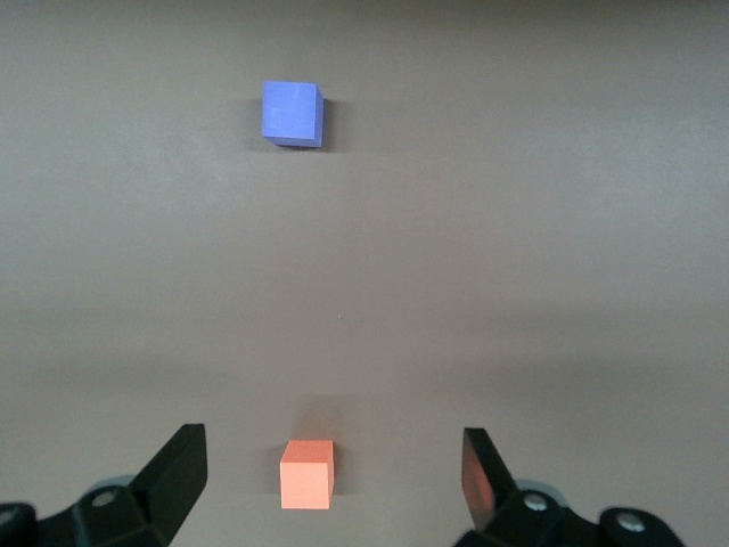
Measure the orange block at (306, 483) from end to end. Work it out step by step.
Physical span ≈ 8.3 cm
Opposite edges: (306, 440), (306, 508)
Span in the image = 508 - 440 = 68 px
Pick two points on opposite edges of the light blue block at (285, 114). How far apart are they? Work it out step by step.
Physical span ≈ 6.7 cm
Opposite edges: (262, 114), (322, 114)
Span in the image = 322 - 262 = 60 px
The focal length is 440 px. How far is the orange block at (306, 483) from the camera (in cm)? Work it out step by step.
Depth = focal length × physical span / span in the image = 440 × 8.3 / 68 = 53.7 cm
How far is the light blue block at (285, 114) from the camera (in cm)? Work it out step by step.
Depth = focal length × physical span / span in the image = 440 × 6.7 / 60 = 49.1 cm
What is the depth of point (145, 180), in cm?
55.9
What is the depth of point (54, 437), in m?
0.611
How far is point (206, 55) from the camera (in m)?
0.536
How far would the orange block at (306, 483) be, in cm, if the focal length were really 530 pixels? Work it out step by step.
Depth = focal length × physical span / span in the image = 530 × 8.3 / 68 = 64.7 cm
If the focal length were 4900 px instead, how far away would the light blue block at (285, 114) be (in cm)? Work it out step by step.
Depth = focal length × physical span / span in the image = 4900 × 6.7 / 60 = 547.2 cm
